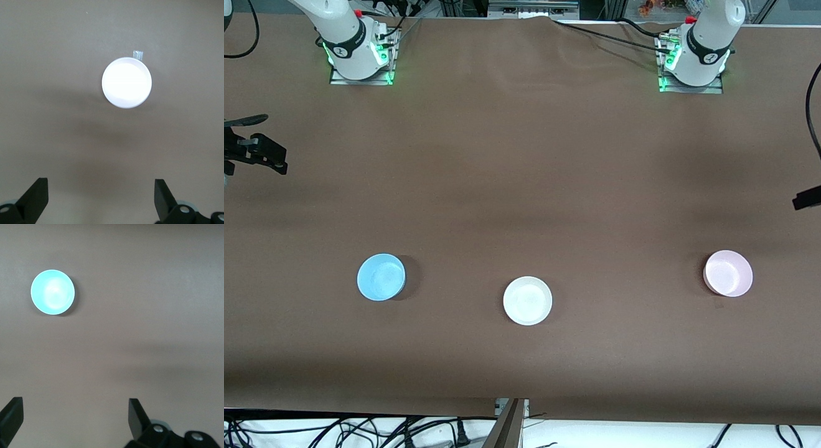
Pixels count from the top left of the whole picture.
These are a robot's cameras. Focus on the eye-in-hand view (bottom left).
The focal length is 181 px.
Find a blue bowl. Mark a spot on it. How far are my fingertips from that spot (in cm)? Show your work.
Where the fingertips would meet: pixel (77, 402), depth ≈ 16.4 cm
Blue bowl: pixel (53, 292), depth ≈ 52.6 cm
Ahead = object depth - fingertip depth = 52.6 - 16.4 = 36.2 cm
Right of the fingertips ≈ -9.4 cm
Down from the fingertips ≈ -18.8 cm
Straight-line distance = sqrt(ahead^2 + right^2 + down^2) = sqrt(36.2^2 + (-9.4)^2 + (-18.8)^2) = 41.9 cm
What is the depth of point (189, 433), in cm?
10.0
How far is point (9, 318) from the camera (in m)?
0.546
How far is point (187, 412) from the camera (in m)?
0.588
